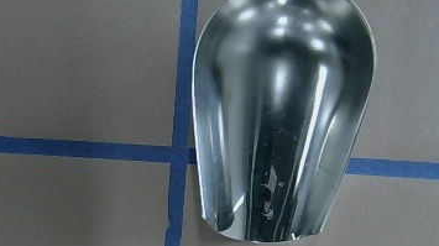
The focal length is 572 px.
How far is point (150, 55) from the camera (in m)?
0.35
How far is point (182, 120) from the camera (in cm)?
34.8
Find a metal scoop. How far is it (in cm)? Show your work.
Location: (282, 129)
Opposite edges: (195, 58), (371, 82)
Size in the image = sqrt((371 - 195)**2 + (82 - 58)**2) = 178 px
Physical size ~ 9.6 cm
Depth = focal length * physical size / size in the image = 572 * 9.6 / 178 = 30.8 cm
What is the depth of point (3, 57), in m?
0.35
